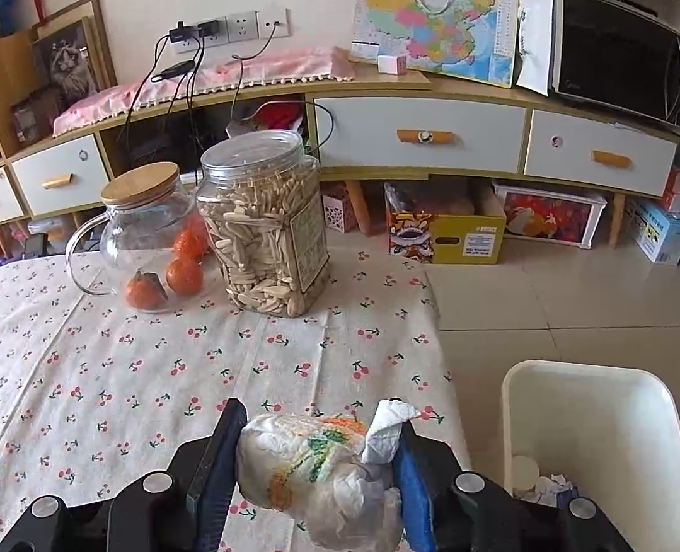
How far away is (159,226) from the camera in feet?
1.130

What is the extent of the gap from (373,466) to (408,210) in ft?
2.852

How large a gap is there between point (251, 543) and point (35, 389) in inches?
10.89

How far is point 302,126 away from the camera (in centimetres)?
87.5

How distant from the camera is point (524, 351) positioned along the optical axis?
27.95 inches

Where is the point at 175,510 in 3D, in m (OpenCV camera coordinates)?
(-0.033, 0.047, 0.063)

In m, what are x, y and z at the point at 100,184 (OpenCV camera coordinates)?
(-0.647, -0.268, 0.900)

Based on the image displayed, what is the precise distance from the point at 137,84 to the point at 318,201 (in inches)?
33.27

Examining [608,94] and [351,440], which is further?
[608,94]

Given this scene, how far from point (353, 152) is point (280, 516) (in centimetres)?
77.8

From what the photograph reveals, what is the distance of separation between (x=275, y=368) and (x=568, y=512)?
0.275m

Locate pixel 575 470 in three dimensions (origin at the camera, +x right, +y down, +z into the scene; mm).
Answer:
(352, 272, 440)

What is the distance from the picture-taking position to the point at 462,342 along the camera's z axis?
741 millimetres

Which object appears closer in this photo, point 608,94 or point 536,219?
point 608,94

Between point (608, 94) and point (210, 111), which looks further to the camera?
point (210, 111)

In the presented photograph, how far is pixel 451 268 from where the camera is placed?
0.916m

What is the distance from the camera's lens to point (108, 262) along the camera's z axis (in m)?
0.352

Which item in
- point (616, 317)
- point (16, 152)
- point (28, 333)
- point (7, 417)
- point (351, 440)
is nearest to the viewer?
point (351, 440)

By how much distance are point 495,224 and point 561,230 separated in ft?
0.933

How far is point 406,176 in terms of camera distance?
0.887 meters

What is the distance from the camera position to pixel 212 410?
0.928ft

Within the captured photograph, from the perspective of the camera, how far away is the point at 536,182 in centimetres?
91.1

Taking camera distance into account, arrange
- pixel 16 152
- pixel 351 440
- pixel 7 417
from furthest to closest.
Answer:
pixel 16 152 > pixel 7 417 > pixel 351 440
